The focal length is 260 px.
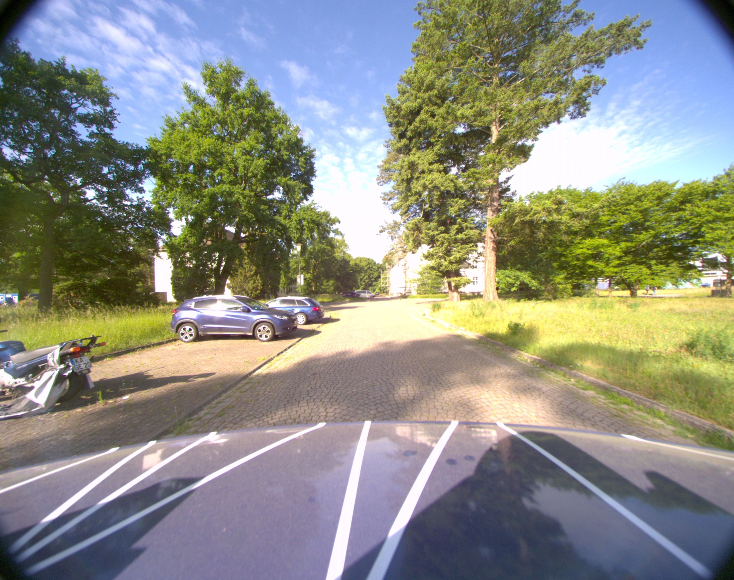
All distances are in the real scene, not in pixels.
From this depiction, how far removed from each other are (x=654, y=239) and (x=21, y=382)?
1338 inches

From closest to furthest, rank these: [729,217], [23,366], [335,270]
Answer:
[23,366], [729,217], [335,270]

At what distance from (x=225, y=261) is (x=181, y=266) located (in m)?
10.3

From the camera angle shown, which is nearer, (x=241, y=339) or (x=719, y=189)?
(x=241, y=339)

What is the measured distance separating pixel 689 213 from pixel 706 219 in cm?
112

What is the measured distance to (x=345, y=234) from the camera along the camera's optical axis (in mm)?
65785

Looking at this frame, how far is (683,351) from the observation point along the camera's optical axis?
4.95 meters

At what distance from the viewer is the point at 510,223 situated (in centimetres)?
1731

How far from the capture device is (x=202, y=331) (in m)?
8.60

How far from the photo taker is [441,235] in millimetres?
19847

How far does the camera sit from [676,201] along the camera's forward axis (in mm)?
20646

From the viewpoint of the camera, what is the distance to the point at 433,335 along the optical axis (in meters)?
9.62

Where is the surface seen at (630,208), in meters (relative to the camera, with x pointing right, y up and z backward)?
(21.74, 6.99, -21.35)

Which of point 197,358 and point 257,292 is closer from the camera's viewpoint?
point 197,358

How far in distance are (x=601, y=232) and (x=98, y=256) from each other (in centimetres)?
4959

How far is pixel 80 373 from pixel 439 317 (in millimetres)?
13480

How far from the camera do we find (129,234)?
1757 centimetres

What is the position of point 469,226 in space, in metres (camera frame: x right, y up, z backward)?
(8.02, 5.26, -20.37)

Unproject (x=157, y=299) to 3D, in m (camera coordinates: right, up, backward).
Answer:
(-22.44, -0.71, -27.33)

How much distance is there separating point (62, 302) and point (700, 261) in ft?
192

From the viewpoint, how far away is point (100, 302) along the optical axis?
24.5m

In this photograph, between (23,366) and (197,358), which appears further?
(197,358)

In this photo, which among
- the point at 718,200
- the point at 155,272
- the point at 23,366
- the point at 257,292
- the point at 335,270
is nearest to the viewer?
the point at 23,366
